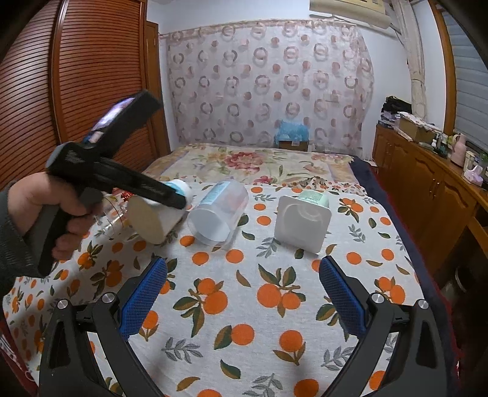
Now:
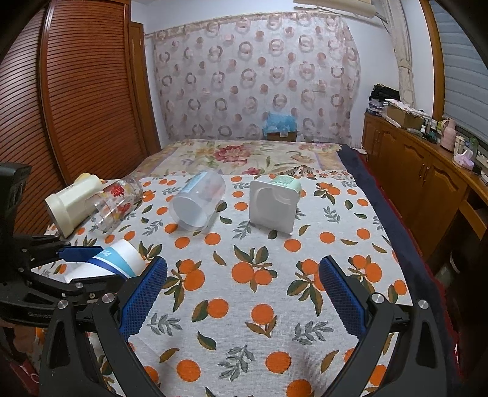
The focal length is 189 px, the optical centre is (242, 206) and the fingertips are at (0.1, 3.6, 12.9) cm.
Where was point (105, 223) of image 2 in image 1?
[113, 228]
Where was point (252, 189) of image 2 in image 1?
[282, 205]
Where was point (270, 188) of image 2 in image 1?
[299, 204]
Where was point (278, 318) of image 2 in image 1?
[307, 344]
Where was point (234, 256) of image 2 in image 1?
[259, 277]
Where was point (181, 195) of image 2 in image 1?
[202, 207]
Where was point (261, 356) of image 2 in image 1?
[289, 384]
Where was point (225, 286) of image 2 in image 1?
[250, 310]
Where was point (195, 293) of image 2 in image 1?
[217, 317]
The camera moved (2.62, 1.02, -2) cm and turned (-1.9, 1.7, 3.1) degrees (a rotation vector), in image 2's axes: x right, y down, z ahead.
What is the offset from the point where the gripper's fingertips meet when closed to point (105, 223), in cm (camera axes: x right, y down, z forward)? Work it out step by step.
Same point in image 1: (113, 228)
Lens distortion: too large to triangulate
Depth ≈ 24.6 cm
Right of the camera ≈ -22.4 cm
Down from the camera ≈ 2.8 cm
Offset = (right, down, depth) − fingertips = (-22.4, 2.8, 24.6) − (0.1, 3.6, 12.9) = (-22.5, -0.8, 11.7) cm
Is that point where the fingertips would close? no
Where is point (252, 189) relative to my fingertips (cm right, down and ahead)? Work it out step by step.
Same point in image 1: (282, 205)
Lens distortion: small
Without the rotation = (282, 205) rotated by (1.9, -1.7, -3.1) degrees = (276, 197)
Parallax in x = 276 − 252 = 24 px
Pixels from centre = 276 − 242 = 34 px
Depth = (focal length × move right − pixels from centre × move ahead) ÷ parallax = (189 × 2.62 − 34 × (-2)) ÷ 24 = (495.18 − (-68)) ÷ 24 = 563.18 ÷ 24 = 23.5 cm
Right of the camera = (x − centre x) × depth ÷ focal length = (252 − 242) × 23.5 ÷ 189 = 1.2 cm
Down from the camera = (y − centre y) × depth ÷ focal length = (189 − 206) × 23.5 ÷ 189 = -2.1 cm
Offset = (right, down, depth) − fingertips = (1.2, -2.1, 23.5) − (0.1, 3.6, 12.9) = (1.1, -5.7, 10.6) cm
Is that point where the fingertips would close? no
